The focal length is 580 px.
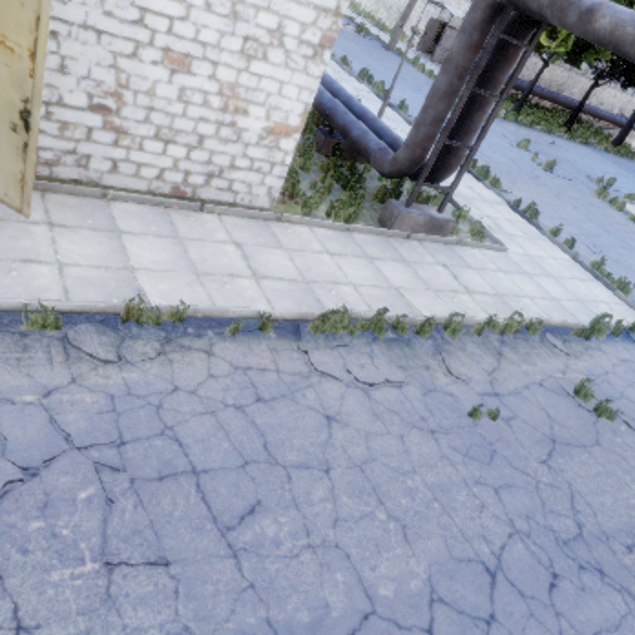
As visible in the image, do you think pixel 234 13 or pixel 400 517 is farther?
pixel 234 13

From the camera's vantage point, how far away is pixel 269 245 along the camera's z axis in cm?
1071

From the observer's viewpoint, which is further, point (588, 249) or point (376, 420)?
point (588, 249)

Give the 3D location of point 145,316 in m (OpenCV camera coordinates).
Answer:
(-2.20, 0.01, 7.37)

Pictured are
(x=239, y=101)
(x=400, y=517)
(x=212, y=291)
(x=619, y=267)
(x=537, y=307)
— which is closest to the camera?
(x=400, y=517)

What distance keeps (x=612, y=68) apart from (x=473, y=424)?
33.1 m

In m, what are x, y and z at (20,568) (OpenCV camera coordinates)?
(-2.42, 2.05, 4.58)

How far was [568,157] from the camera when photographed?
30.7 m

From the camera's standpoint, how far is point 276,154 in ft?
36.9

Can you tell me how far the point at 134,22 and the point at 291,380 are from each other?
228 inches

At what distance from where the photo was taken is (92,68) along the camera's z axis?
29.4 feet

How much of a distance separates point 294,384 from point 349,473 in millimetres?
1514

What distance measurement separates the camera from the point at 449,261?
43.9ft

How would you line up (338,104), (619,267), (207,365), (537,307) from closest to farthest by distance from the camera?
(207,365) < (537,307) < (338,104) < (619,267)

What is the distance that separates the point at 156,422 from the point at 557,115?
38536 millimetres

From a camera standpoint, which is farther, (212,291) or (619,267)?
(619,267)

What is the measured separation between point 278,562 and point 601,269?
14197 millimetres

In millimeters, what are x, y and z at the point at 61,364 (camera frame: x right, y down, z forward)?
(-2909, 544, 6514)

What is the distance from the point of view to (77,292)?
7.61 metres

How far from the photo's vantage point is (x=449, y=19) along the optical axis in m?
38.5

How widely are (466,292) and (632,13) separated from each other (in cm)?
538

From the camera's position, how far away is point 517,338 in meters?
11.5

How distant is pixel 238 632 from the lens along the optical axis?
190 inches
